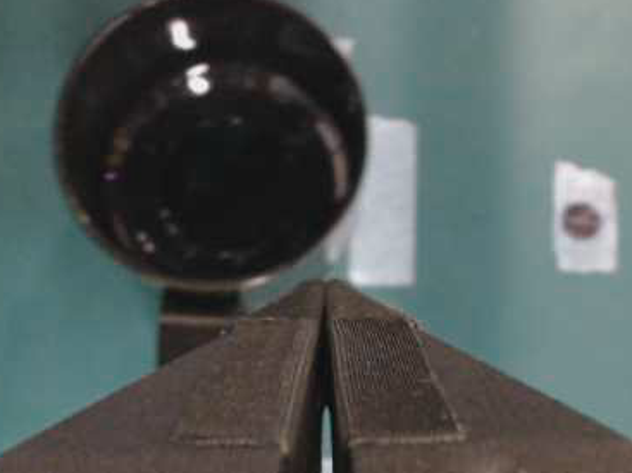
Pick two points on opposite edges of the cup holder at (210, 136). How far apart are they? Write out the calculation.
Actual size ≈ 7.7 cm
Edges: (124, 17), (298, 259)
Apparent size = √((298 - 124)² + (259 - 17)²) = 298 px
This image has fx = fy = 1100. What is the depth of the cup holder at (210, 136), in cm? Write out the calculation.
Depth = focal length · actual size / apparent size = 1100 · 7.7 / 298 = 28.4 cm
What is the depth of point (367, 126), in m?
0.243
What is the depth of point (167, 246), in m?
0.290
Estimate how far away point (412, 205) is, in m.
0.309
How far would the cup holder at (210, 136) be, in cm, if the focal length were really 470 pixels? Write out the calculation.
Depth = focal length · actual size / apparent size = 470 · 7.7 / 298 = 12.1 cm
